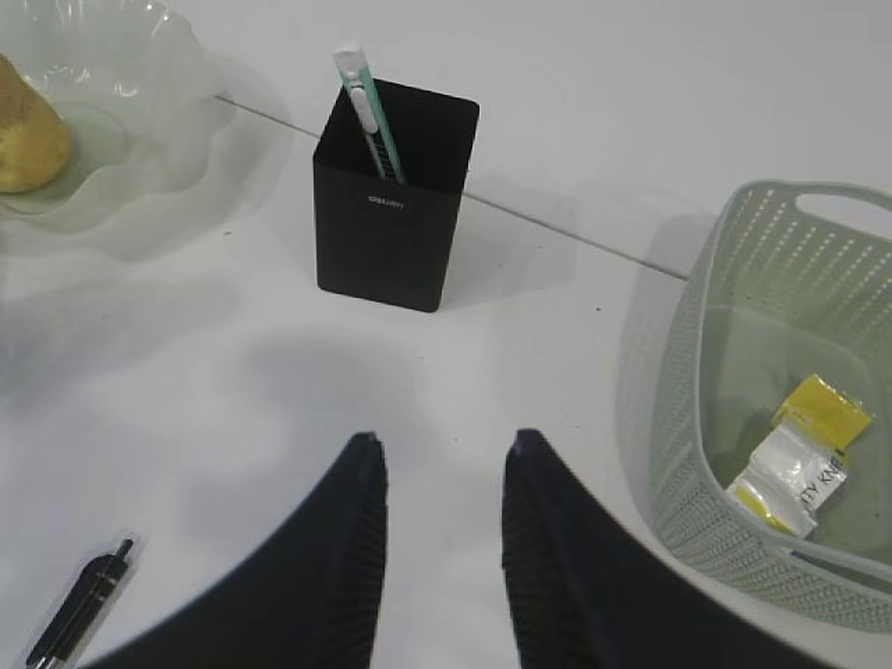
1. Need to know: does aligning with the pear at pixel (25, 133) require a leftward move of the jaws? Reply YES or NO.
YES
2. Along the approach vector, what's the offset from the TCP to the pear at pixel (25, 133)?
Around 0.308 m forward.
